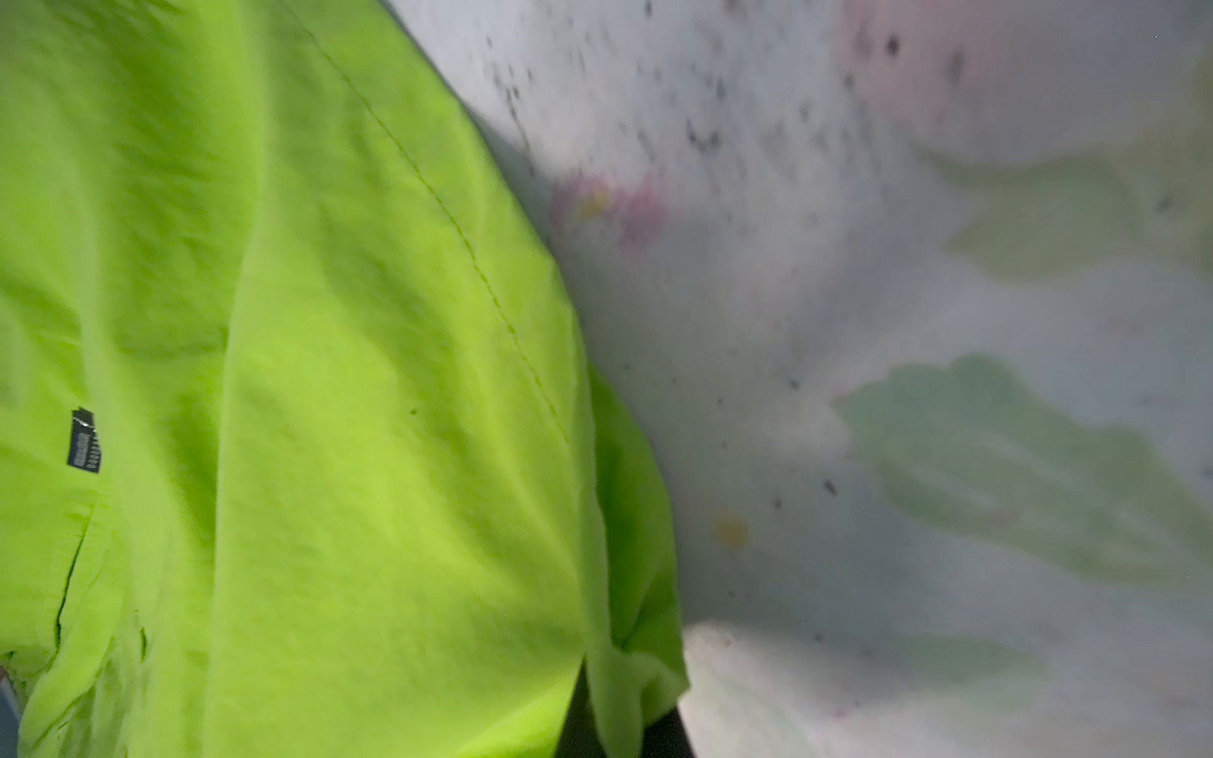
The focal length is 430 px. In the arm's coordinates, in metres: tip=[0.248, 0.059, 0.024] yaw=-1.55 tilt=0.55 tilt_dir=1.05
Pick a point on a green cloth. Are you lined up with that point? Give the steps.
Green cloth: pixel (347, 535)
Spot straight below the gripper: (635, 602)
Gap right in the image ≈ -0.071 m
Gap up in the image ≈ 0.011 m
Image right, in the arm's axes = (cos(yaw), sin(yaw)) = (cos(-1.55), sin(-1.55)) = (0.021, -1.000)
Image up, in the arm's axes = (-sin(yaw), cos(yaw)) = (1.000, 0.021)
Move = gap right × image right + gap up × image up = -0.071 × (0.021, -1.000) + 0.011 × (1.000, 0.021) = (0.010, 0.071) m
Goal = tip + move = (0.248, 0.059) + (0.010, 0.071) = (0.258, 0.130) m
Distance to move = √(0.010² + 0.071²) = 0.072 m
Lined up (within 0.02 m)? 0.072 ≥ 0.02, so no
